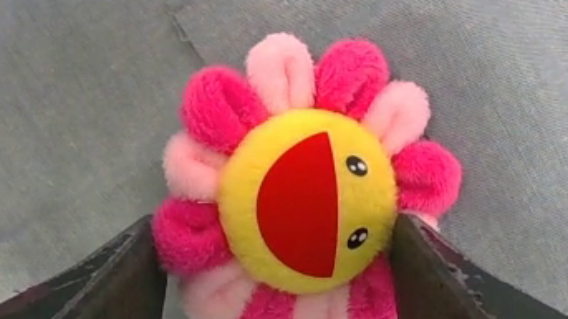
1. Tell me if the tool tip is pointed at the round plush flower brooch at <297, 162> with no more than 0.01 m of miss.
no
